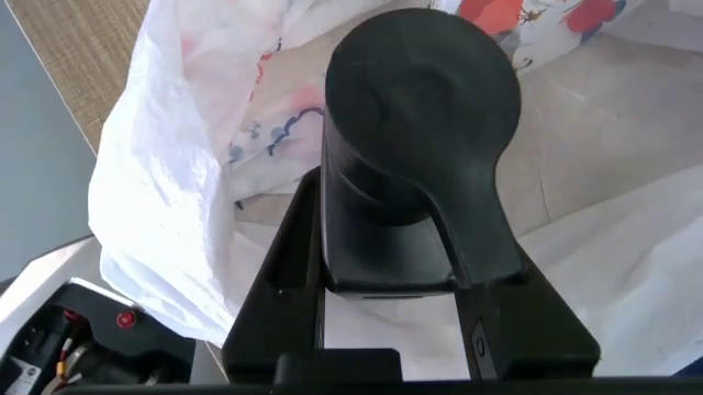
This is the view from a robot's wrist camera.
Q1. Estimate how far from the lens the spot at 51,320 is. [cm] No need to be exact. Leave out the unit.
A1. 51

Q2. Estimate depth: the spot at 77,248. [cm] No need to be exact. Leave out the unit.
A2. 59

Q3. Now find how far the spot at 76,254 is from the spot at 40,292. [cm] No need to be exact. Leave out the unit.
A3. 7

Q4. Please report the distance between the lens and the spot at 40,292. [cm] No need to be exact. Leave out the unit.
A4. 52

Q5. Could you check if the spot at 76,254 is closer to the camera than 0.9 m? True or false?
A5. true

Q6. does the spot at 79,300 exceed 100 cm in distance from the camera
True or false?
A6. false

